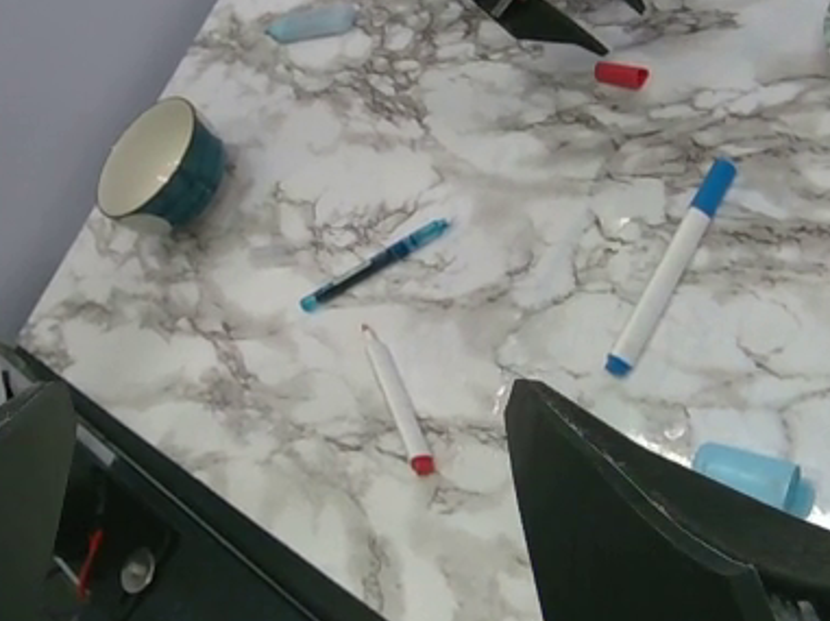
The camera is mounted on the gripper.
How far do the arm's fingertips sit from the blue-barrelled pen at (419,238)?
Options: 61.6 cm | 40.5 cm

40.5 cm

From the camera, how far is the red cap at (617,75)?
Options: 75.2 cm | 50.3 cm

50.3 cm

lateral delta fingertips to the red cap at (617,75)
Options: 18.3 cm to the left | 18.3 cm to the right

18.3 cm to the right

